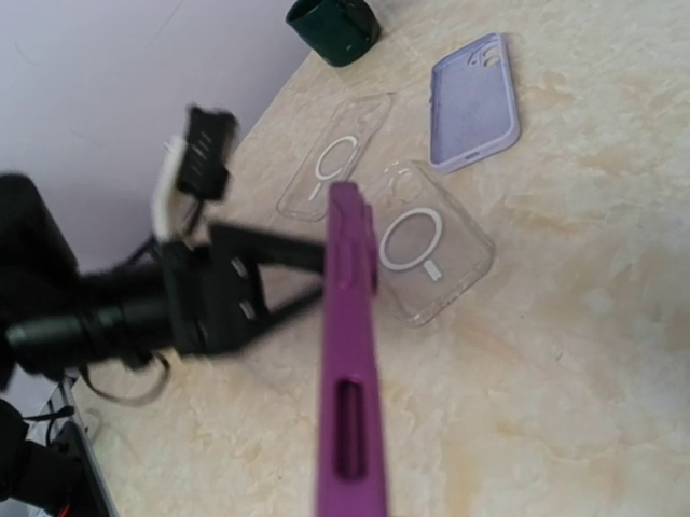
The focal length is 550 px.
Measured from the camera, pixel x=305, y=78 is 72.2 cm away.
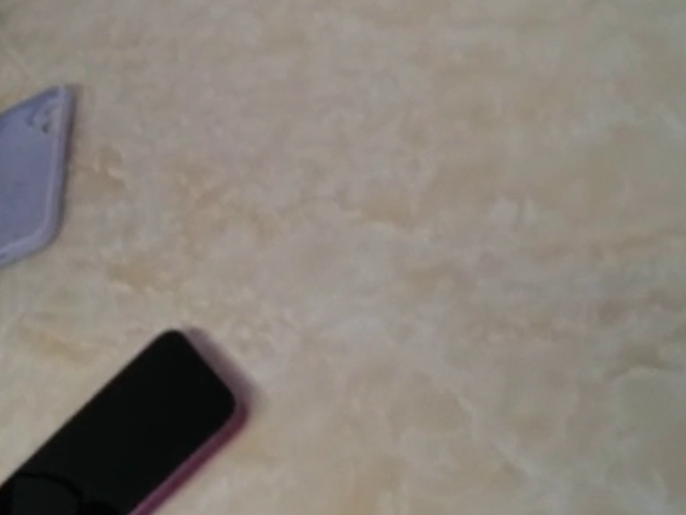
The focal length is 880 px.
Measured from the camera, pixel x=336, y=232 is 42.6 cm away.
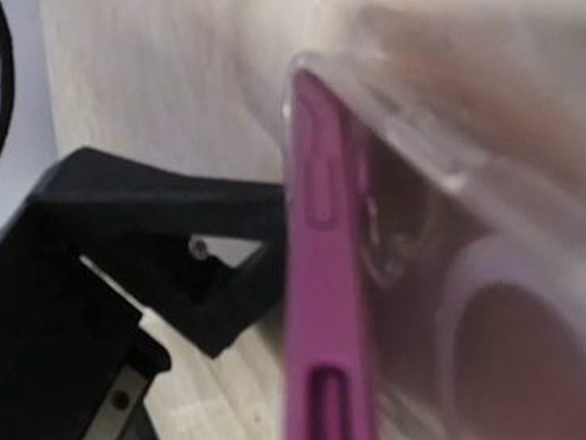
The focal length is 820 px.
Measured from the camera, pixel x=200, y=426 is 34.3 cm away.
